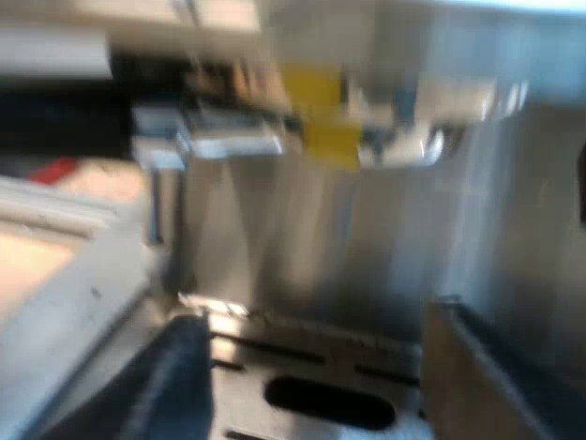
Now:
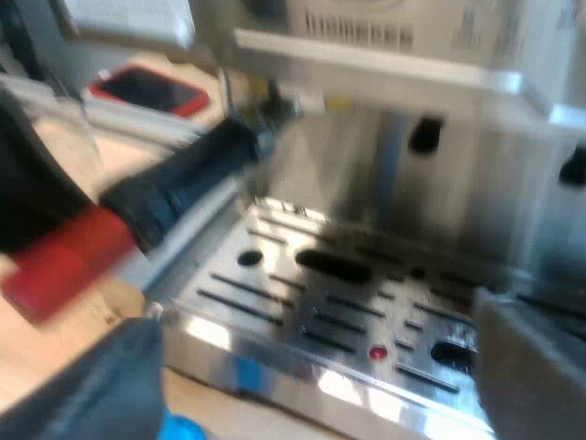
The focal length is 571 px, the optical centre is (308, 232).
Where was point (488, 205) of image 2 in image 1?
[561, 294]
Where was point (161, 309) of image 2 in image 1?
out of view
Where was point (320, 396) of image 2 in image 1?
out of view
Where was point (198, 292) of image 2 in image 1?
out of view
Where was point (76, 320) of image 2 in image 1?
out of view
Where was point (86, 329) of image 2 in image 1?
out of view
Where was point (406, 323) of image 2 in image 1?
out of view
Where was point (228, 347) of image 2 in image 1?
out of view
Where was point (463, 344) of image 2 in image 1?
out of view
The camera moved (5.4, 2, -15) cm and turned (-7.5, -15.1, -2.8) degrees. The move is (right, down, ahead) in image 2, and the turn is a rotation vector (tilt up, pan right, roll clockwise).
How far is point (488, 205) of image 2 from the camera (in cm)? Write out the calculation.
Match in image 1: (561, 294)
Lens distortion: small
With the camera's turn undone = (561, 294) rotated by (7.5, 15.1, 2.8) degrees = (765, 241)
Parallax in x = 765 − 488 = 277 px
Pixels from centre = 765 − 308 = 457 px
Depth = (focal length × move right − pixels from centre × move ahead) ÷ parallax = (571 × 5.4 − 457 × (-15)) ÷ 277 = (3083.4 − (-6855)) ÷ 277 = 9938.4 ÷ 277 = 35.9 cm
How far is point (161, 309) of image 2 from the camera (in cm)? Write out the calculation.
Match in image 1: out of view, so can't triangulate
Estimated depth ≈ 38.0 cm
